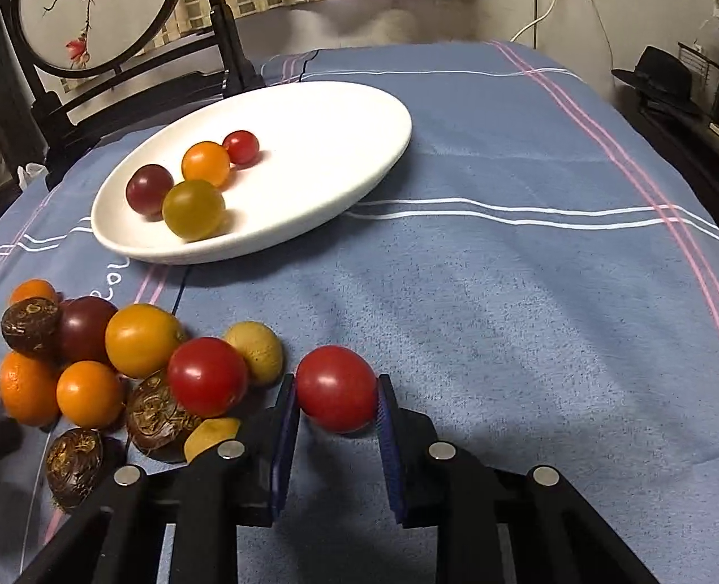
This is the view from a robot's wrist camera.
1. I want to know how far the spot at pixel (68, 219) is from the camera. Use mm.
282 mm
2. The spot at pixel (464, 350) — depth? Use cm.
14.5 cm
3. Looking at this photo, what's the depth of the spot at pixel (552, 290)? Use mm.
157 mm
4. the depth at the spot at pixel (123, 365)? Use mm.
132 mm
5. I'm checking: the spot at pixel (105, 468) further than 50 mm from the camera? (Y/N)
Y
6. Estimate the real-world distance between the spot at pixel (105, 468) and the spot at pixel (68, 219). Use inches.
12.6 in
